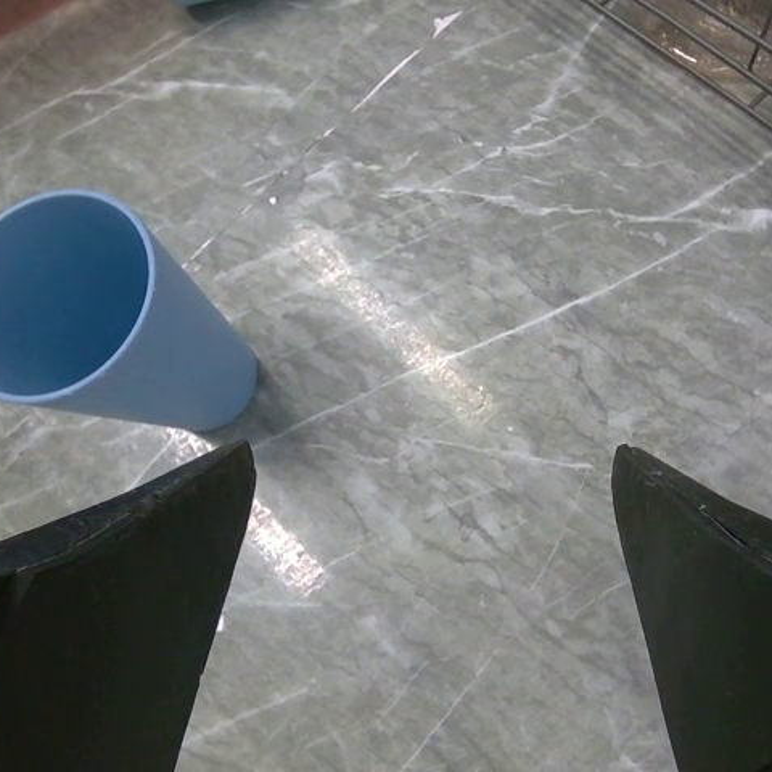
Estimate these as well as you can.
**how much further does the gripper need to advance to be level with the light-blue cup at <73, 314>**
About 129 mm along the axis.

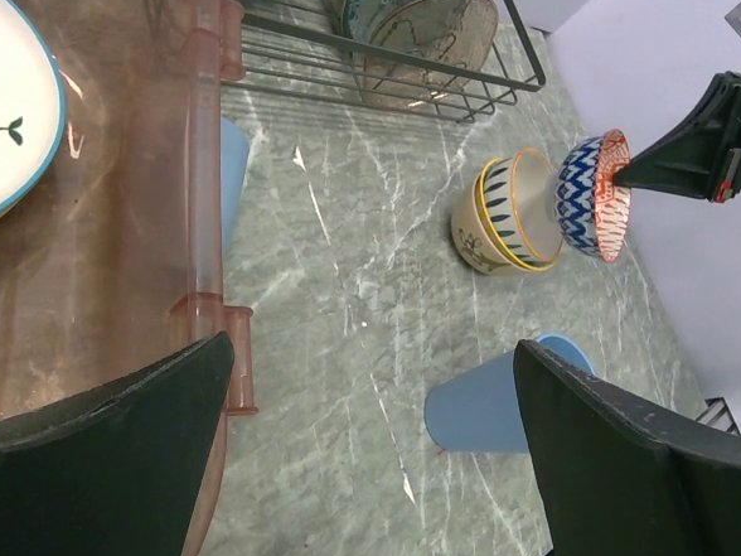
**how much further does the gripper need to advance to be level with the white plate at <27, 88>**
About 184 mm along the axis.

